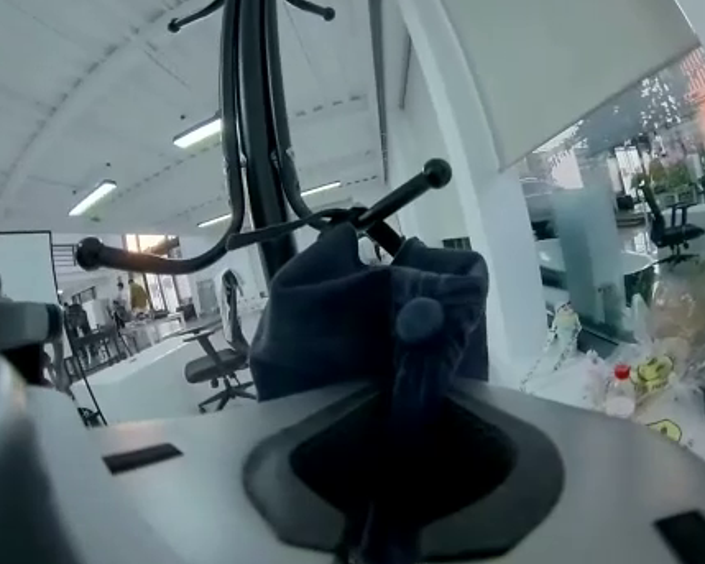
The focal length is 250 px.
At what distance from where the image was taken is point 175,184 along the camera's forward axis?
364.2cm

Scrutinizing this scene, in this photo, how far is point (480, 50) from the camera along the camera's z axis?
586 millimetres

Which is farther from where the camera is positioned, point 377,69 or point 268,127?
point 377,69

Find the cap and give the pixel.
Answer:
(370,318)

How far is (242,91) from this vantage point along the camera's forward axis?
0.593 ft

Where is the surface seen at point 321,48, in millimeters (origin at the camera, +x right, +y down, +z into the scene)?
(-392, -2120, 1746)

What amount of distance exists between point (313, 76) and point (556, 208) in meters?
2.631

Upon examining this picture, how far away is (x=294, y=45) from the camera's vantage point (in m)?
1.651

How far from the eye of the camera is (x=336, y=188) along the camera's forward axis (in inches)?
152.85

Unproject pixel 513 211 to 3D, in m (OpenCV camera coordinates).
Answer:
(0.613, -0.266, 0.794)

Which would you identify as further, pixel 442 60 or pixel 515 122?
pixel 442 60

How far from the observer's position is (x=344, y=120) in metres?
3.032

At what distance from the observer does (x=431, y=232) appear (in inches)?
101.23

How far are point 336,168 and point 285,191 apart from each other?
3962 mm

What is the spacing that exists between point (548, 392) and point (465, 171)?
33.93 inches

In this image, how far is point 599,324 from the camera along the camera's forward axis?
0.750 m

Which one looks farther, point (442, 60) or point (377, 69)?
point (377, 69)

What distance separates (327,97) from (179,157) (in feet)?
7.480
